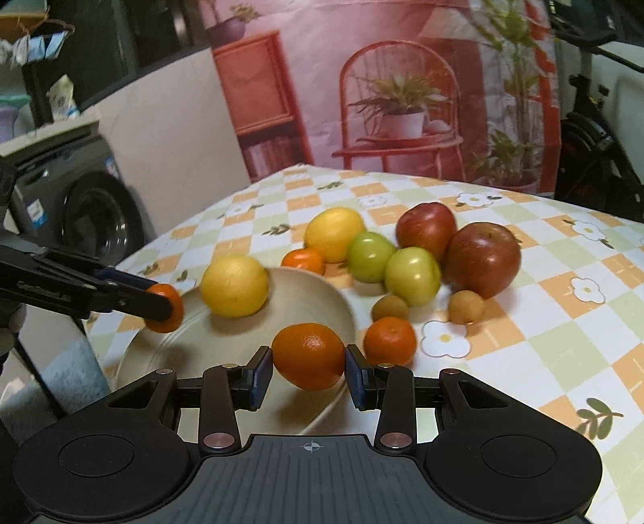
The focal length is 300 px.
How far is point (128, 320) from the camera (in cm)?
31.3
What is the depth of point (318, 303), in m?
0.25
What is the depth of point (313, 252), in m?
0.29
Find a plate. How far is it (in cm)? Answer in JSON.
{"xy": [206, 341], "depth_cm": 25.1}
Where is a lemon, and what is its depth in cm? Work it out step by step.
Pixel: (329, 233)
Edges: (320, 252), (349, 208)
Apparent size = √((349 − 320)² + (252 − 208)²) = 53 px
Actual size ≈ 5.3 cm
Depth = focal length × actual size ÷ apparent size = 300 × 5.3 ÷ 53 = 30.0 cm
